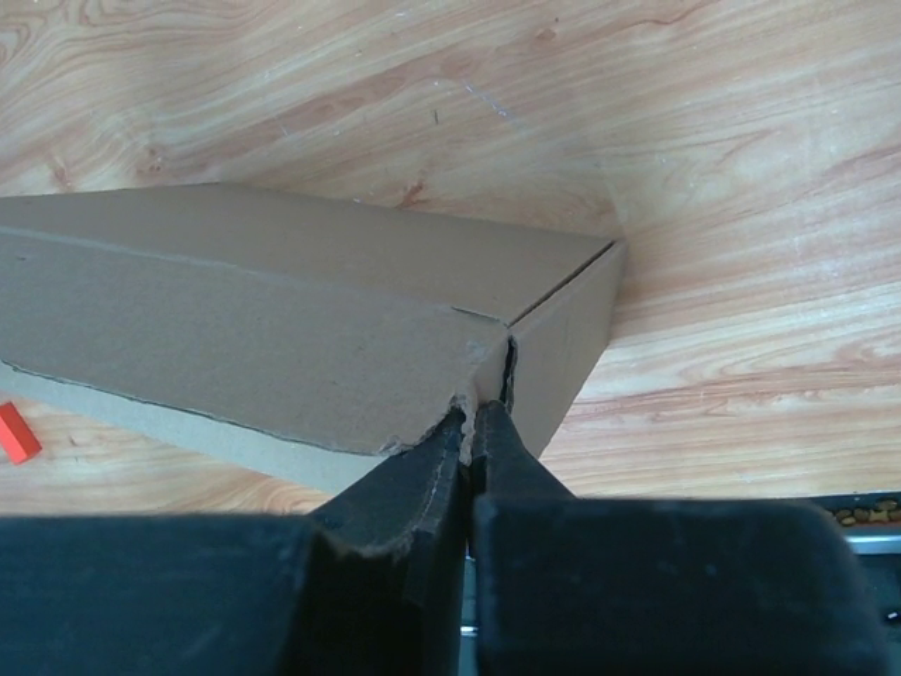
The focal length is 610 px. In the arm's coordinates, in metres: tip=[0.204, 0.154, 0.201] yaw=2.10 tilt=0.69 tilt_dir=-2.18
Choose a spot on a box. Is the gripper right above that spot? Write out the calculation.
Box: pixel (217, 310)
Going straight down, the gripper lands at: (607, 280)
Gap right in the picture ≈ -0.082 m
Gap up in the picture ≈ 0.019 m, ignoring height (the point only appears below the landing spot because of the viewpoint)
Picture right, in the arm's axes = (cos(yaw), sin(yaw)) = (cos(2.10), sin(2.10)) = (-0.505, 0.863)
Picture up, in the arm's axes = (-sin(yaw), cos(yaw)) = (-0.863, -0.505)
Move = gap right · picture right + gap up · picture up = -0.082 · (-0.505, 0.863) + 0.019 · (-0.863, -0.505) = (0.025, -0.080) m
Target = tip + move = (0.204, 0.154) + (0.025, -0.080) = (0.229, 0.074) m
Distance to move = √(0.025² + (-0.080)²) = 0.084 m
Lined up (within 0.02 m)? 0.084 ≥ 0.02, so no
